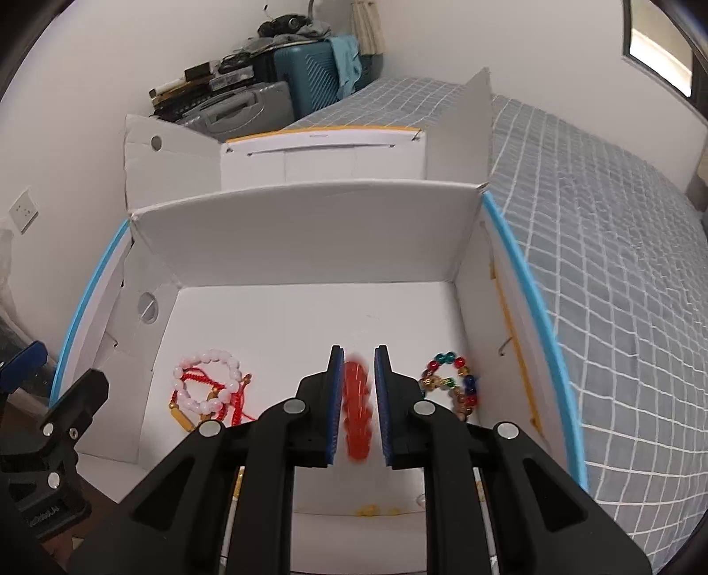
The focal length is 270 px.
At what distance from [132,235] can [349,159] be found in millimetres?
322

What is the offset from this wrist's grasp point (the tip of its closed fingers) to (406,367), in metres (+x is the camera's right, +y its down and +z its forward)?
(0.039, 0.032, 0.099)

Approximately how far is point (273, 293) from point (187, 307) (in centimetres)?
11.0

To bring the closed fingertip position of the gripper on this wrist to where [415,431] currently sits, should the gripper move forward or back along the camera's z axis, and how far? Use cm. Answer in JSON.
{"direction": "back", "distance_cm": 5.8}

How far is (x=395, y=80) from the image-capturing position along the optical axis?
2.743 feet

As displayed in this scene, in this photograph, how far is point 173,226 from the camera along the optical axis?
0.690ft

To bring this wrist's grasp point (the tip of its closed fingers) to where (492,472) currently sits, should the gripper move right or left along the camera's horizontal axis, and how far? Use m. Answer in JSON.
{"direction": "right", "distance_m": 0.036}

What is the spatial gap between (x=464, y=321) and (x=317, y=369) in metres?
0.144

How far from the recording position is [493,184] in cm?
43.8

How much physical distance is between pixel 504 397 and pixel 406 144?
379mm

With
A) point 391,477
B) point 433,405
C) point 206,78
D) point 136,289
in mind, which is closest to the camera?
point 433,405

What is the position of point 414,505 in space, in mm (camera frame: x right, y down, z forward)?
(41, 165, 155)

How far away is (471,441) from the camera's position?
6.7 centimetres

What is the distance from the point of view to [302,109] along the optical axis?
73.3 centimetres

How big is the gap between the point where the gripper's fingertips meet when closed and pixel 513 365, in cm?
9.9

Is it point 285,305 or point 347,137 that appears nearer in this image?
point 285,305

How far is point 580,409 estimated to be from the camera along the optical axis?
17.9cm

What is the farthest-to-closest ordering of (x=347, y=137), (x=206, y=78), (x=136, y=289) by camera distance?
(x=206, y=78) > (x=347, y=137) > (x=136, y=289)

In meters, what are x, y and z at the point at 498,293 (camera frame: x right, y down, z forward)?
(0.096, 0.003, 0.174)

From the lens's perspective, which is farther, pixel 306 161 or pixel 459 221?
pixel 306 161

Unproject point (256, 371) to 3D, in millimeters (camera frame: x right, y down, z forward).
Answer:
(-95, 76, 227)

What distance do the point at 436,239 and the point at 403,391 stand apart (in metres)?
0.173

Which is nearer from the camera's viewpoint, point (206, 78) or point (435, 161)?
point (435, 161)

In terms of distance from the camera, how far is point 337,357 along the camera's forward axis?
110 millimetres

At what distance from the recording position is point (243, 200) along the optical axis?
0.197 m

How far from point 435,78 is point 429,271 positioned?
103.0 cm

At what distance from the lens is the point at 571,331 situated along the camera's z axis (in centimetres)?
23.5
